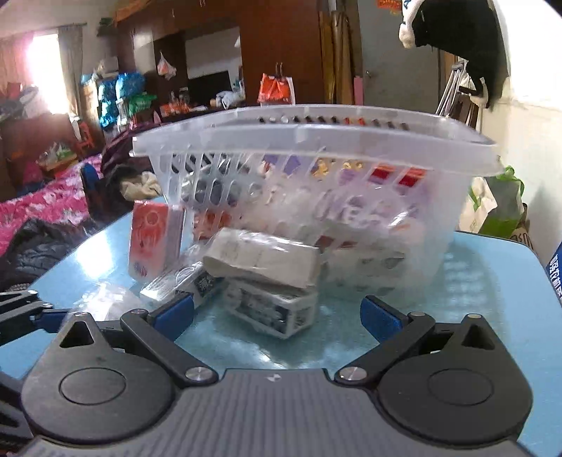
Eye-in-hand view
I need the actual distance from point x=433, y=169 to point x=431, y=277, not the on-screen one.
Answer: 9.6 centimetres
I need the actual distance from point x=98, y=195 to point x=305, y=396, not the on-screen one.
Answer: 107.5 centimetres
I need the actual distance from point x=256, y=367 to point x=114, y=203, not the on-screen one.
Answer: 95.0 centimetres
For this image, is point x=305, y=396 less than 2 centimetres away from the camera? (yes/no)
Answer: No
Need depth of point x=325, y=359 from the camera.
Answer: 15.2 centimetres
